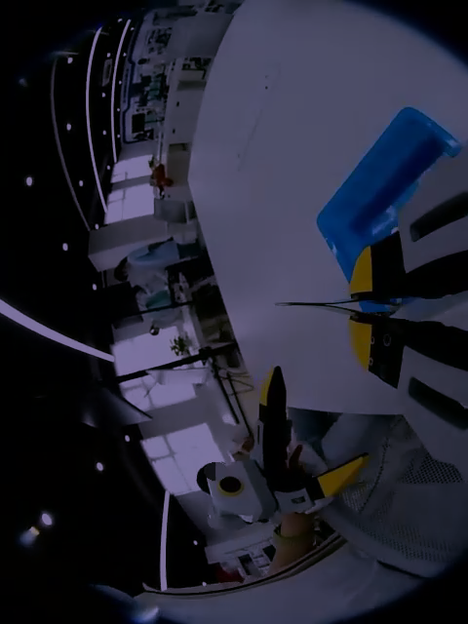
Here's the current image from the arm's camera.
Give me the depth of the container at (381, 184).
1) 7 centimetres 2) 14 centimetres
2
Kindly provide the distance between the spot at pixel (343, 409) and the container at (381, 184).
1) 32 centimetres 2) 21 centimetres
1
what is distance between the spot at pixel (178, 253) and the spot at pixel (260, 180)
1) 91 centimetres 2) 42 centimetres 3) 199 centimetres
3
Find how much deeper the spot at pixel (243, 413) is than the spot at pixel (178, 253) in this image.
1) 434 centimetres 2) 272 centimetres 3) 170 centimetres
3
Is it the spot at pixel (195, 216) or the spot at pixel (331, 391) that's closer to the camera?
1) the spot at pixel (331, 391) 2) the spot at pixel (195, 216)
1
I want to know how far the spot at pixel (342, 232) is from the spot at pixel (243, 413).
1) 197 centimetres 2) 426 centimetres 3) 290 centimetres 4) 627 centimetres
2
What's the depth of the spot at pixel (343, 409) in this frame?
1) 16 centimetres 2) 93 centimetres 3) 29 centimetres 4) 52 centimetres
3
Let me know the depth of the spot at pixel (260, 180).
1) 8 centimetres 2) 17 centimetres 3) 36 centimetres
3
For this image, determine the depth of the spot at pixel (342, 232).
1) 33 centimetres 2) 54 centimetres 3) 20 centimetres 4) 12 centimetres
3
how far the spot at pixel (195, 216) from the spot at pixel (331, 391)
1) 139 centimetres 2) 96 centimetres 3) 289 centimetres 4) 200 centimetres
4
